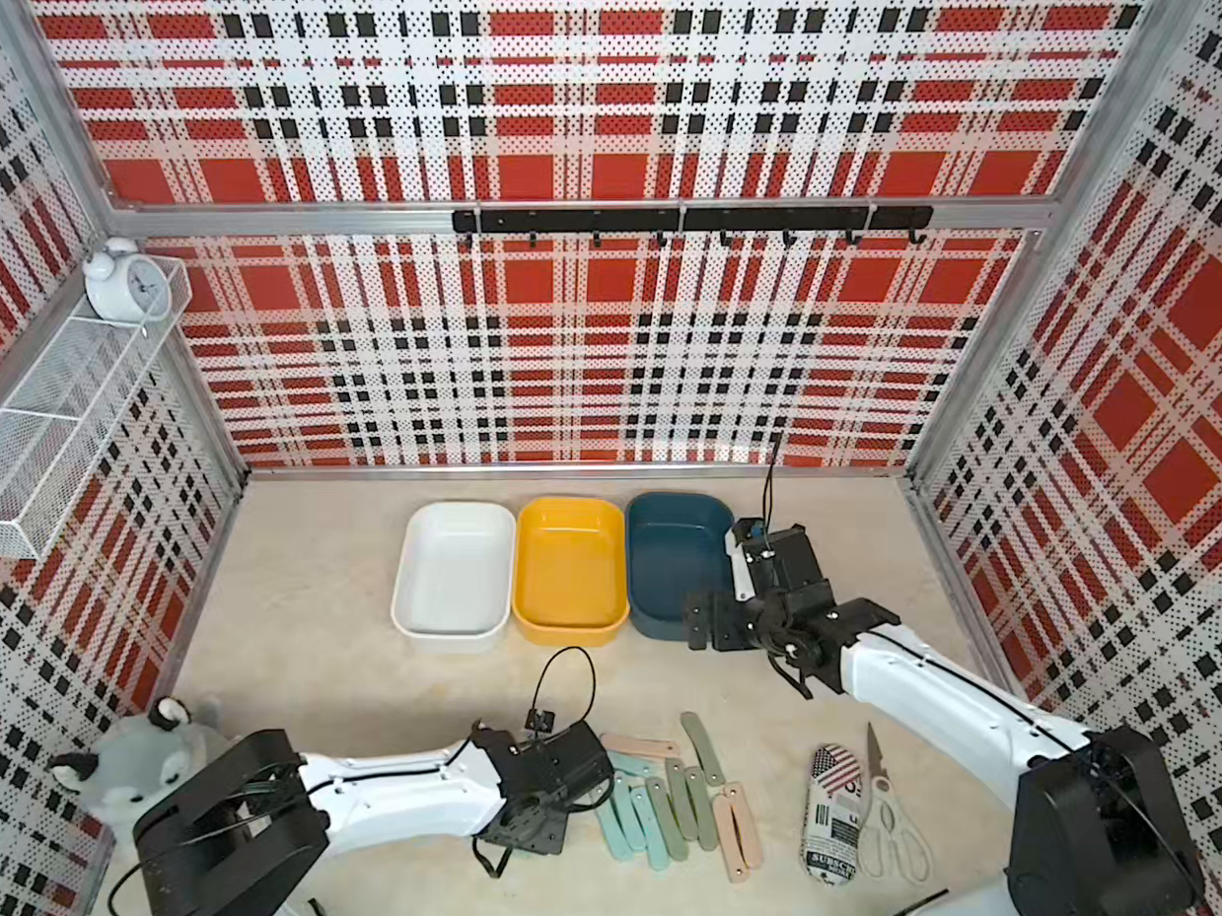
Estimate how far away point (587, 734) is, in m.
0.696
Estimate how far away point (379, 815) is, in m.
0.496
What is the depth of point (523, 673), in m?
0.997
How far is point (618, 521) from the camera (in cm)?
109.3
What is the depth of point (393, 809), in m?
0.509
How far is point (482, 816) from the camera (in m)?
0.583
